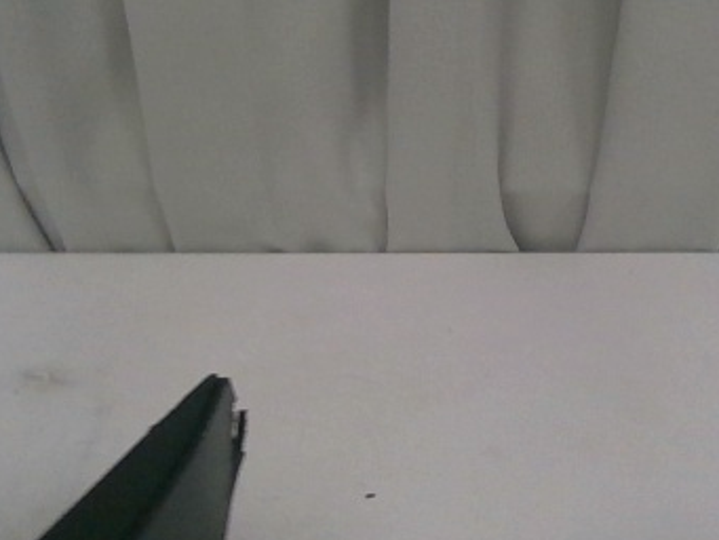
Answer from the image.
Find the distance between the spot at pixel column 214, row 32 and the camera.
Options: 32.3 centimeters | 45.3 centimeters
45.3 centimeters

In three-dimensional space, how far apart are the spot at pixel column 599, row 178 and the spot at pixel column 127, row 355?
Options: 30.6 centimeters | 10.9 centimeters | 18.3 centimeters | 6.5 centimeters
30.6 centimeters

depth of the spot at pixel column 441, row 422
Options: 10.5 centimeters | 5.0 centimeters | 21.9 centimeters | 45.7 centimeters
45.7 centimeters

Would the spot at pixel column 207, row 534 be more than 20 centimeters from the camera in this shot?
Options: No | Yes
No

